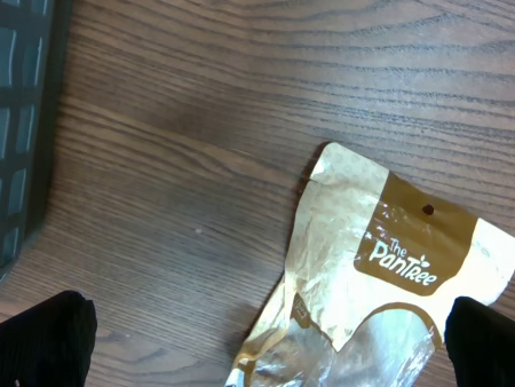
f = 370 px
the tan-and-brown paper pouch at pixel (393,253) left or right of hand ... Right.
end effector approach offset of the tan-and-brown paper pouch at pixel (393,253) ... 0.113 meters.
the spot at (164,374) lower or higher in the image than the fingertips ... Lower.
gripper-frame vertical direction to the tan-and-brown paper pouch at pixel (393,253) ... Down.
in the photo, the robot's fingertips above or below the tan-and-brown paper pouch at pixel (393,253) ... Below.
